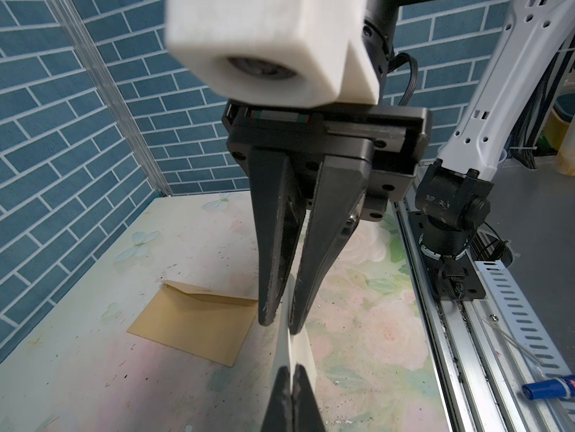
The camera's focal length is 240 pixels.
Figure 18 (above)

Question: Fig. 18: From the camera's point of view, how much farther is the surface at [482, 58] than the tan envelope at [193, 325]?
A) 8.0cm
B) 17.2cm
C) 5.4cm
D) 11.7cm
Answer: D

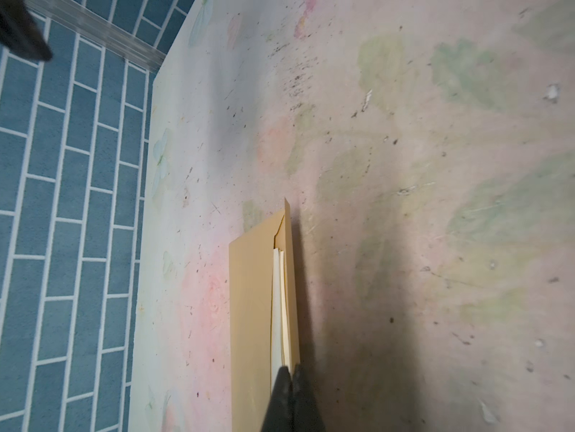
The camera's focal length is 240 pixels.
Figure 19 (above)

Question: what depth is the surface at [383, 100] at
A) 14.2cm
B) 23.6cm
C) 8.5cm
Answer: A

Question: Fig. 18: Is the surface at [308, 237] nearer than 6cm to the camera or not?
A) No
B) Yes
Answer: A

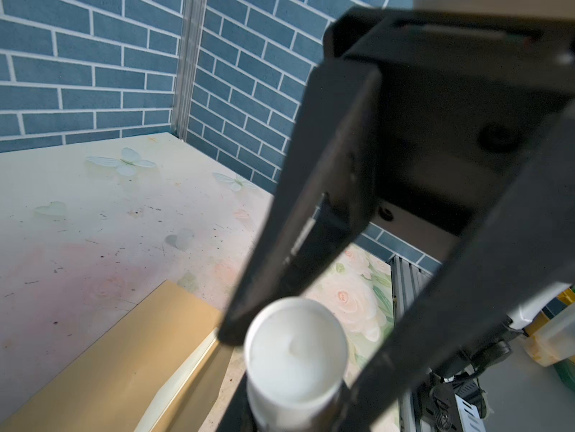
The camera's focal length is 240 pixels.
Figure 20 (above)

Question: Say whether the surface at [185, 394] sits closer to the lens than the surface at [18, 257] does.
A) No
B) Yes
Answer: B

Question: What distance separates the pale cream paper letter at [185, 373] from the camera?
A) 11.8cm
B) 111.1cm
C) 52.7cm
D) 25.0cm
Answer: D

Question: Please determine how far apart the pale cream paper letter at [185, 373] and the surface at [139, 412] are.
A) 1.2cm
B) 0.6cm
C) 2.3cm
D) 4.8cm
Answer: D

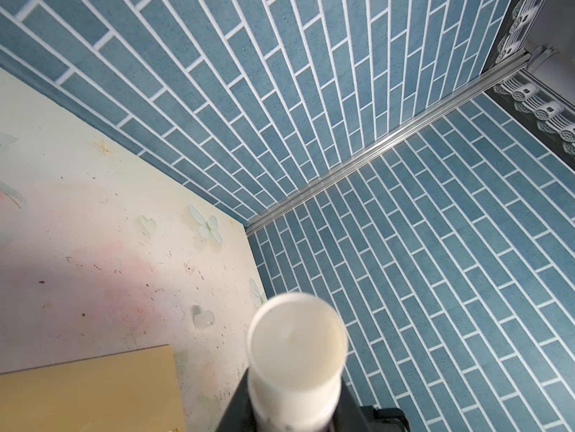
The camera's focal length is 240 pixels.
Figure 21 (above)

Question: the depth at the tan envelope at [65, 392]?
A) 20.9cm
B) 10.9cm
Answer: A

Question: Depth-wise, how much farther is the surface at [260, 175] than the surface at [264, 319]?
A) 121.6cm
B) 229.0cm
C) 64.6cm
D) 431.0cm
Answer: C

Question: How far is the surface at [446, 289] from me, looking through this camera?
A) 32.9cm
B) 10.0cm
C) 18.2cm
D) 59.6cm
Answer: D

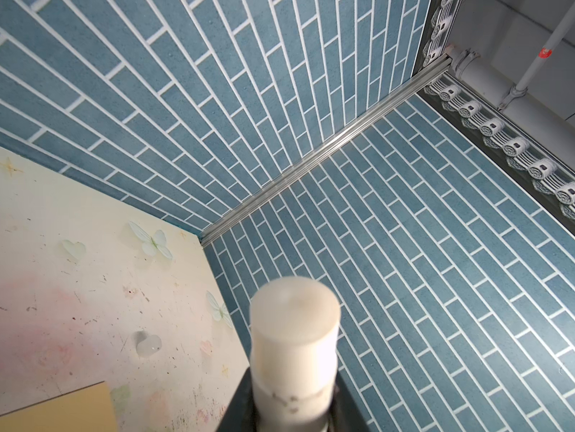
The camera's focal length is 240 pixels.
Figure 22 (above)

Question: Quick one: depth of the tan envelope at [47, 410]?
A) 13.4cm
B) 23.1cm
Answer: B

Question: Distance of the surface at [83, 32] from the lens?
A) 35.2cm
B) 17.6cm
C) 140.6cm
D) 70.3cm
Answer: A

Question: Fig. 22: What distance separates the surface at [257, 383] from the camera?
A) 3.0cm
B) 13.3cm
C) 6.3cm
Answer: C

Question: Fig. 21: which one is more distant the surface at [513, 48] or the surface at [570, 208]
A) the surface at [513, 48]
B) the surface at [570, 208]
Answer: A

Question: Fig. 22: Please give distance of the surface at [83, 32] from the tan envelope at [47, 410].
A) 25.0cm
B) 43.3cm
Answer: B

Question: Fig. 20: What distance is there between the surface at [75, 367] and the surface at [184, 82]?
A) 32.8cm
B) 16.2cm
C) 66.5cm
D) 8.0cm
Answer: C

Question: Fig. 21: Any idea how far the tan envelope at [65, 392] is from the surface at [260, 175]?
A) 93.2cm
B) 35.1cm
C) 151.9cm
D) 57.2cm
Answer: D

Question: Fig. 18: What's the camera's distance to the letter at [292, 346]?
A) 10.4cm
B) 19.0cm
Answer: A

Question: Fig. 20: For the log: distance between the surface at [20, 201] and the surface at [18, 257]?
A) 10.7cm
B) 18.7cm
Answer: A

